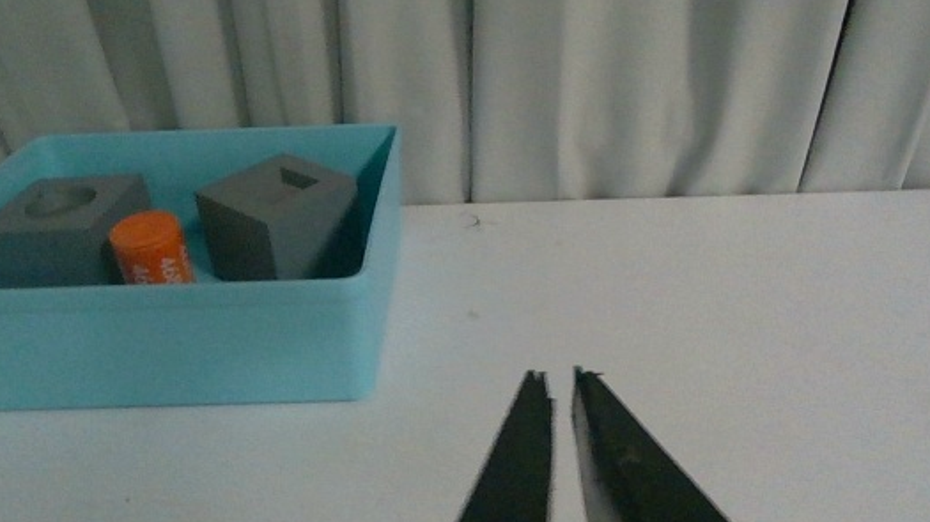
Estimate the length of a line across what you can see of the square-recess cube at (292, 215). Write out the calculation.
True size ≈ 11.1 cm
Opposite edges: (201, 219), (346, 214)
Size in the image = sqrt((346 - 201)^2 + (219 - 214)^2) = 145 px
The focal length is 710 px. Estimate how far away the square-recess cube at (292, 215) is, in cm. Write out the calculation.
Depth = focal length * true size / size in the image = 710 * 11.1 / 145 = 54.4 cm
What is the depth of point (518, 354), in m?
0.502
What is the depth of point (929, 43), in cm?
59.8
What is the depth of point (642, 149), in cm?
66.8
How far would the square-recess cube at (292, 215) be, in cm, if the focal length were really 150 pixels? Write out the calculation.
Depth = focal length * true size / size in the image = 150 * 11.1 / 145 = 11.5 cm
